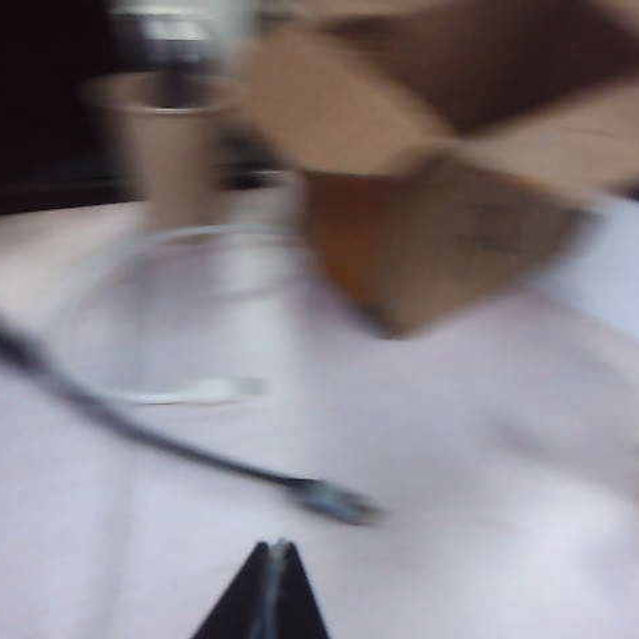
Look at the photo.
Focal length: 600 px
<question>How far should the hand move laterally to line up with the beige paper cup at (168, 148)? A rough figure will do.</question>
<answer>9 centimeters to the left</answer>
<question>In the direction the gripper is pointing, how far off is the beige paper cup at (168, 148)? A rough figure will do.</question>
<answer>29 centimeters</answer>
